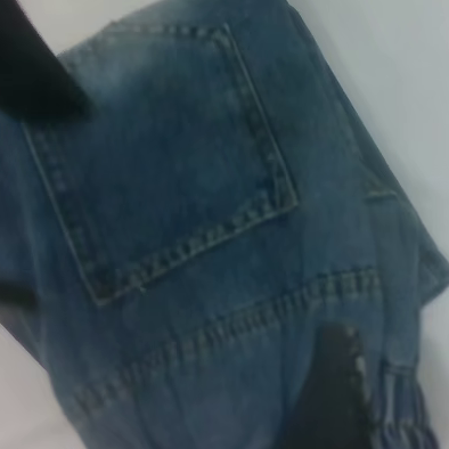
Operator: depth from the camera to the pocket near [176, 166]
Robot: The pocket near [176, 166] sits about 364 millimeters away.
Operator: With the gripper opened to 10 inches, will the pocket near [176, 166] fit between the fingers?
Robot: yes
